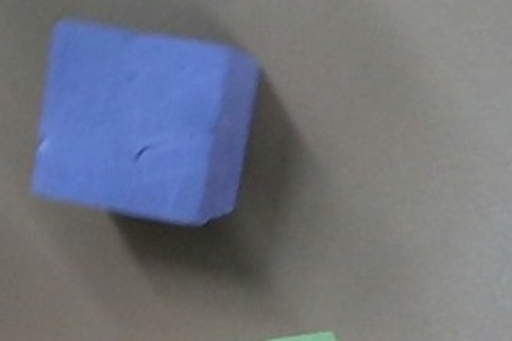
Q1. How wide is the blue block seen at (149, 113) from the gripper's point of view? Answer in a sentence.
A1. Edge to edge, the blue block seen at (149, 113) spans 7.3 cm.

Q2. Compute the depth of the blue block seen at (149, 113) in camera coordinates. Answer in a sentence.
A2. The blue block seen at (149, 113) lies at roughly 27.0 cm from the camera.

